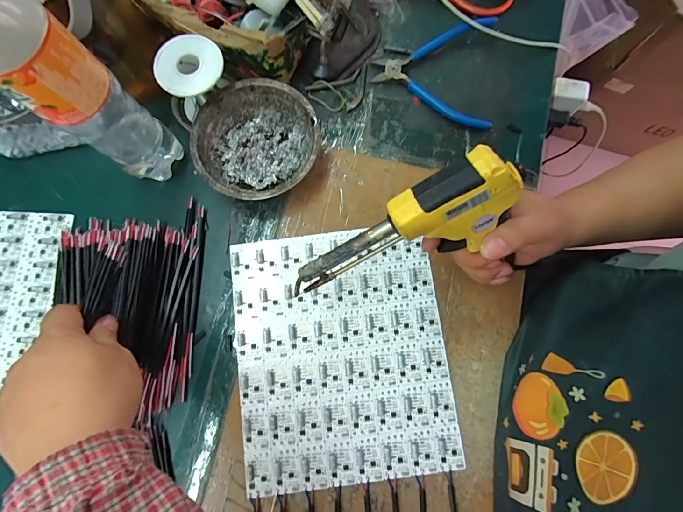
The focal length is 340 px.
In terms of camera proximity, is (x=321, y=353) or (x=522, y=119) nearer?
(x=321, y=353)

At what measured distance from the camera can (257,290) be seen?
0.353 m

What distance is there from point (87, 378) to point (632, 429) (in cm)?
35.1

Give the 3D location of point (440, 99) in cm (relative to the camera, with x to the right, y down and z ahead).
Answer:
(11.1, -17.6, 37.9)

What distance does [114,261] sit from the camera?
13.75 inches

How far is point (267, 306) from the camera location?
350 millimetres

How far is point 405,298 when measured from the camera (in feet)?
1.143

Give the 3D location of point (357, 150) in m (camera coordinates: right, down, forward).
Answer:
(0.018, -0.119, 0.383)

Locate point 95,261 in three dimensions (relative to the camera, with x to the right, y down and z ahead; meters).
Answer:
(-0.247, 0.005, 0.349)

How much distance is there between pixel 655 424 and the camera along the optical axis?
0.211 meters

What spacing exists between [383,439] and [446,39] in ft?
1.411

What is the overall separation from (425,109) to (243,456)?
1.335 feet

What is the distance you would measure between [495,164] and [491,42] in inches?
10.48

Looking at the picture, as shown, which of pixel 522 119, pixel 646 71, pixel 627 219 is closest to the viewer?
pixel 627 219

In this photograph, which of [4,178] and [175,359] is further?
[4,178]

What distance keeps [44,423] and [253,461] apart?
181mm

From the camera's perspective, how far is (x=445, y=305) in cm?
34.5

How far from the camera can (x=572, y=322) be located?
0.902 ft

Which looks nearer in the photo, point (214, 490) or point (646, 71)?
point (214, 490)

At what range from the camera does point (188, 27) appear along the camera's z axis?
34.0 cm

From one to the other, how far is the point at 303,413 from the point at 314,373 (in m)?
0.037

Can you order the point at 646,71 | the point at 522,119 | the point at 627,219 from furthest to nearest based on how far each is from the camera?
the point at 646,71 > the point at 522,119 > the point at 627,219

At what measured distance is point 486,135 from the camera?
37.5 cm
